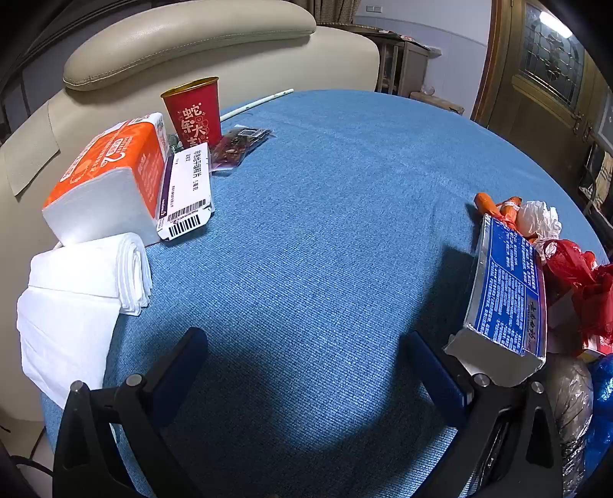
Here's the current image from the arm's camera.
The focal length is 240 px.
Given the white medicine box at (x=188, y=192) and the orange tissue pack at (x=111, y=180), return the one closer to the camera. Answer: The orange tissue pack is in front.
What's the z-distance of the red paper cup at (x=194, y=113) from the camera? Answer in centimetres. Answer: Maybe 20.9cm.
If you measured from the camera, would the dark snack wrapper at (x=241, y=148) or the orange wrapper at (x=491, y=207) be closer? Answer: The orange wrapper is nearer.
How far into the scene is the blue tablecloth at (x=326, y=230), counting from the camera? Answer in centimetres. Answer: Somewhere near 16.3cm.
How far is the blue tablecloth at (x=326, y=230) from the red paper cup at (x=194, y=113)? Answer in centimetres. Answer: Estimated: 21.1cm.
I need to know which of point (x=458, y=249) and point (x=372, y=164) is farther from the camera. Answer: My answer is point (x=372, y=164).
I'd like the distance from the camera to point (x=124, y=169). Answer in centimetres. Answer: Close to 10.8cm.
